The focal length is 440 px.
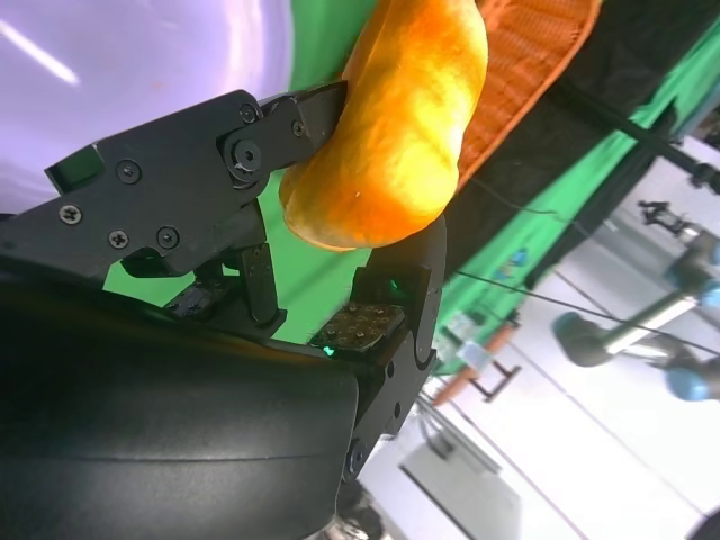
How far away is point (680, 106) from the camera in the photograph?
1089mm

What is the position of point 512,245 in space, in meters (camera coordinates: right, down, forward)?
(0.297, -0.047, 0.883)

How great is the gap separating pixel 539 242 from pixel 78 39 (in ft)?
3.15

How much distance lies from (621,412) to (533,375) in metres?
0.34

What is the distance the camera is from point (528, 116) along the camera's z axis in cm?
86.1

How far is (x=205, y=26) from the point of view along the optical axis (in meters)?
0.24

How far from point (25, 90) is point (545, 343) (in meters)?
1.87

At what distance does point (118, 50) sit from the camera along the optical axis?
22.1cm

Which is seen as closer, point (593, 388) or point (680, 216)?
point (680, 216)

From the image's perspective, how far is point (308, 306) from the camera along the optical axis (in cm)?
57.2

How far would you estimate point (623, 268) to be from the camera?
166.6 centimetres

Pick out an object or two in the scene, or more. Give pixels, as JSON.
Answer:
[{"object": "bread", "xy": [387, 123]}]

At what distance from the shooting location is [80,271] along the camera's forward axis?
61 mm

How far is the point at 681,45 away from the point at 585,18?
1.751 ft

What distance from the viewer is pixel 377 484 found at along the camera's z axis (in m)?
1.67

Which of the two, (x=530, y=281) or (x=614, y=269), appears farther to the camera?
(x=614, y=269)

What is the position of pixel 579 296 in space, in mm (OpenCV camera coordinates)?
(855, 109, 1734)

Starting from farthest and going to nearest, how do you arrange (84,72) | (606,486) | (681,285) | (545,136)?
(606,486) > (681,285) > (545,136) > (84,72)
